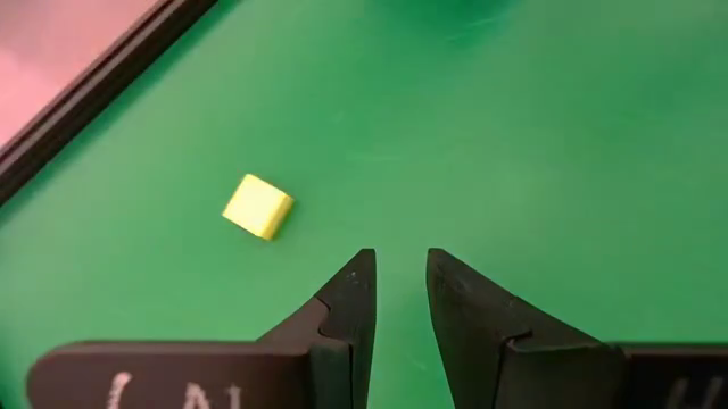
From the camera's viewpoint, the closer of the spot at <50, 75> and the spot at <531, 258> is the spot at <531, 258>.
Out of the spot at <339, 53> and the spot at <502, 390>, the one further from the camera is the spot at <339, 53>.
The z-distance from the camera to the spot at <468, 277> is 8.5 centimetres.
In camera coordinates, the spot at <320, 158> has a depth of 23.5 centimetres.
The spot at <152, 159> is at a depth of 25.6 centimetres.
